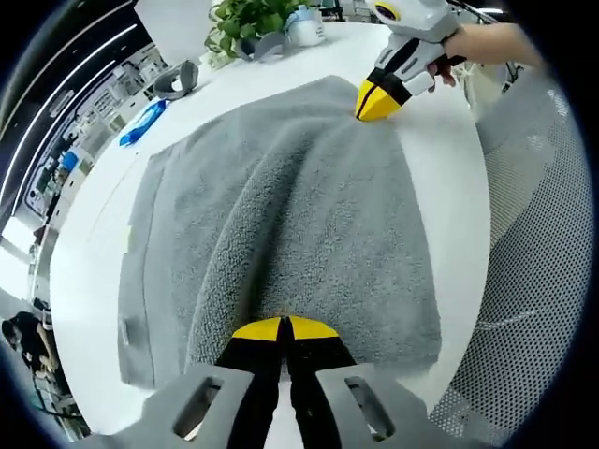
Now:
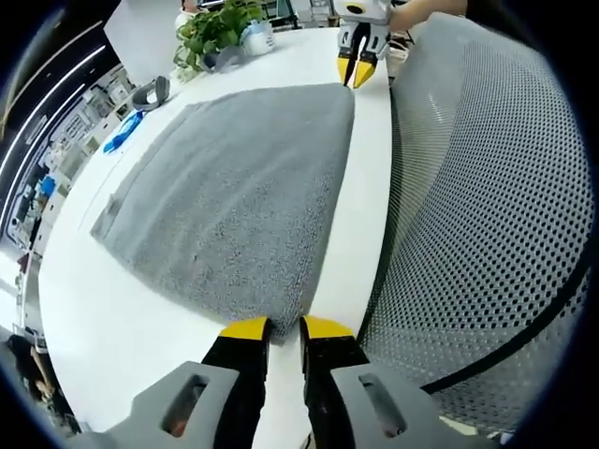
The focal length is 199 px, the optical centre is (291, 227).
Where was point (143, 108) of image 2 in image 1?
[167, 96]
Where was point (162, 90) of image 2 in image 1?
[189, 77]
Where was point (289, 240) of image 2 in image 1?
hidden
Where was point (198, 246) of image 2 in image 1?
hidden
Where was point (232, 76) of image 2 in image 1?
[274, 67]
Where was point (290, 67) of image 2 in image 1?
[352, 68]
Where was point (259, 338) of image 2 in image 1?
on the gripper
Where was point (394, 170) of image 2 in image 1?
[487, 286]
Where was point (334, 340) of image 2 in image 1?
on the gripper
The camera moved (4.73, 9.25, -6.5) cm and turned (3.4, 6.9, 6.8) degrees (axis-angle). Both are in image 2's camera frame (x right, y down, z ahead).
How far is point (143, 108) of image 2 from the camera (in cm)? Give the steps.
In image 1: (167, 96)
Lens distortion: too large to triangulate
Estimated depth ≈ 46.2 cm
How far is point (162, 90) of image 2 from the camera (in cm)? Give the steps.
In image 1: (189, 77)
Lens distortion: too large to triangulate
Estimated depth ≈ 42.5 cm
